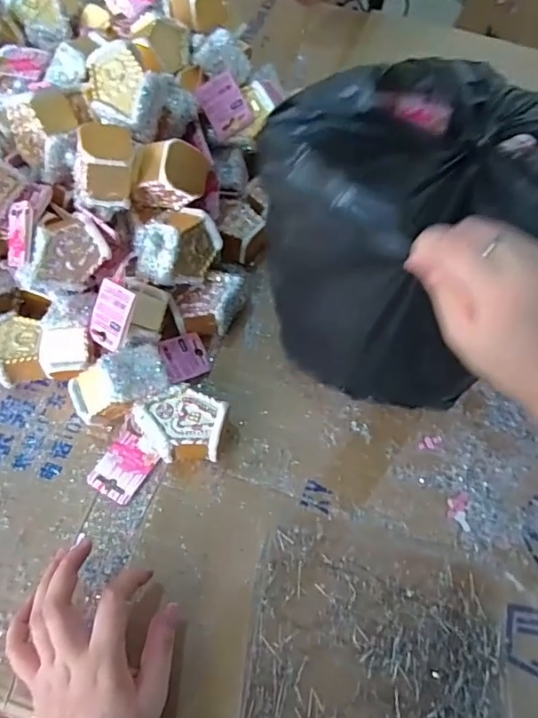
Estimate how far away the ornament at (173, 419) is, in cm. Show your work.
Edge pixels: (130, 412), (227, 412)
Actual size ~ 9.0 cm
Size in pixels = 227 - 130 = 97 px
Focal length ~ 520 px
Distance = focal length * actual size / size in pixels = 520 * 9.0 / 97 = 48.2 cm
